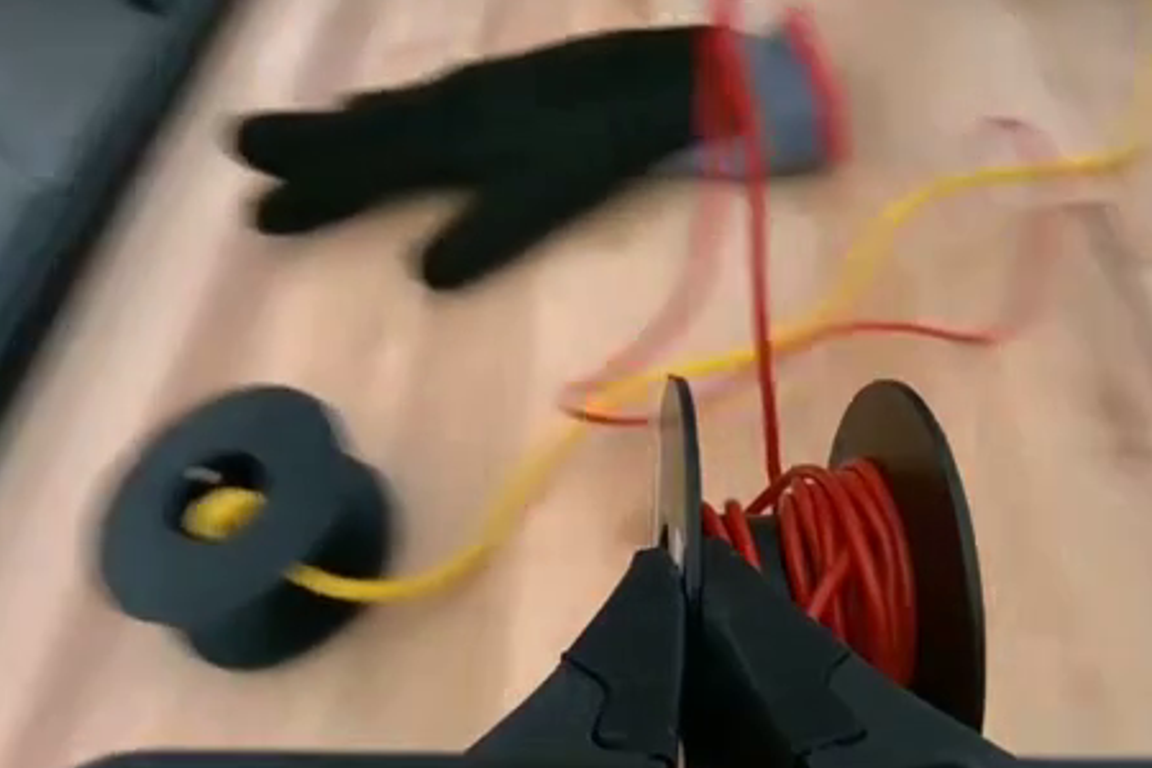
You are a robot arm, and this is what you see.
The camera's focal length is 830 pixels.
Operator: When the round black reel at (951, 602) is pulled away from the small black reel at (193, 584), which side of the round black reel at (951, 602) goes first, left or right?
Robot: right
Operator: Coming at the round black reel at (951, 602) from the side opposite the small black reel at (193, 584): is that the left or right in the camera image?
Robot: right
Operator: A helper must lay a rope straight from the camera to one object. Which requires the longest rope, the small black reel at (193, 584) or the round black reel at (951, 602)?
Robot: the small black reel
